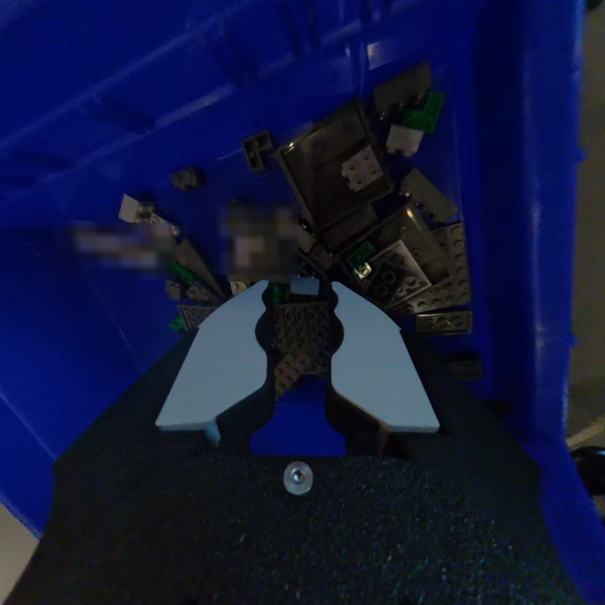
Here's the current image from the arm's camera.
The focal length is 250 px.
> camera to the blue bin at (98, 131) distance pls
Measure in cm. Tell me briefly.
Looks like 10.1 cm.
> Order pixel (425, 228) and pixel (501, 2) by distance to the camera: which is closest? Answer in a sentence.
Pretty sure it's pixel (501, 2).
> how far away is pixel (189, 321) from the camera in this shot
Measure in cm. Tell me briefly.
Around 18.3 cm.
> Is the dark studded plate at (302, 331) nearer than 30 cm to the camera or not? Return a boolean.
True
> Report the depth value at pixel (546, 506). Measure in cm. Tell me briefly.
Estimated at 10.6 cm.
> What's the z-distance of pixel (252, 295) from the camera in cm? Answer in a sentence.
The camera is 11.2 cm from pixel (252, 295).
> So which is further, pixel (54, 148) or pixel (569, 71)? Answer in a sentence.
Pixel (54, 148) is more distant.
